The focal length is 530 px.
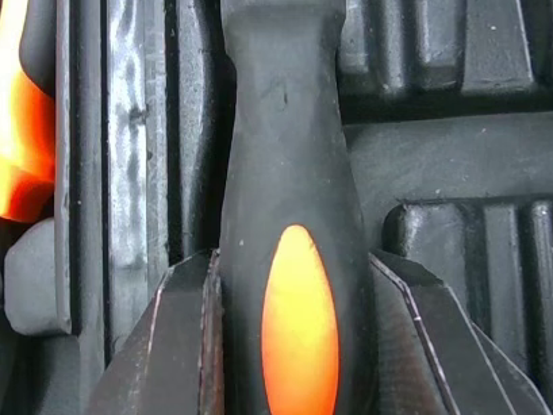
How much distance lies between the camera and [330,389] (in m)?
0.07

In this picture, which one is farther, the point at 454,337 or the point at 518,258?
the point at 518,258

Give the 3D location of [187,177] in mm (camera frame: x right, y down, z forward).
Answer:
(-17, -6, 100)

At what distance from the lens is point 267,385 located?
0.236 feet

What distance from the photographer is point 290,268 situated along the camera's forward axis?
2.92 inches

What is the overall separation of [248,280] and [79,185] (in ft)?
0.14

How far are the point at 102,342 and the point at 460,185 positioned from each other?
81mm

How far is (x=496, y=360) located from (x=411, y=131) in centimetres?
6.9

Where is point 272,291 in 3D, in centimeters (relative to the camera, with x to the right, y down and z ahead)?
(-0.1, 1.2, 7.4)

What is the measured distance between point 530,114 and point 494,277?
0.129ft

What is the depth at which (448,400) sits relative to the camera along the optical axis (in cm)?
5.7

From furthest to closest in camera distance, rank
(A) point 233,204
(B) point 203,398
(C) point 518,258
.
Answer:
(C) point 518,258, (A) point 233,204, (B) point 203,398

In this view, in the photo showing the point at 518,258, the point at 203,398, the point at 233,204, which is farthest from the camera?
the point at 518,258

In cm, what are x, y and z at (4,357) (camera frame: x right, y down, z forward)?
(-5.8, 3.2, 10.8)

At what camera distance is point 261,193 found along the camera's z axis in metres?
0.08

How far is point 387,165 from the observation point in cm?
12.0

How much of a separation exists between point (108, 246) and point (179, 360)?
0.04 meters

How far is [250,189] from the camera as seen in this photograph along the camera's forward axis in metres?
0.08

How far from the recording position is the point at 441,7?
0.12m

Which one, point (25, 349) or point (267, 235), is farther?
point (25, 349)

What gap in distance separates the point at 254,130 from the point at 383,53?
47 millimetres

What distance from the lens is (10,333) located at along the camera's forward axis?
11.1 centimetres

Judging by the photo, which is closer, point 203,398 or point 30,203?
point 203,398
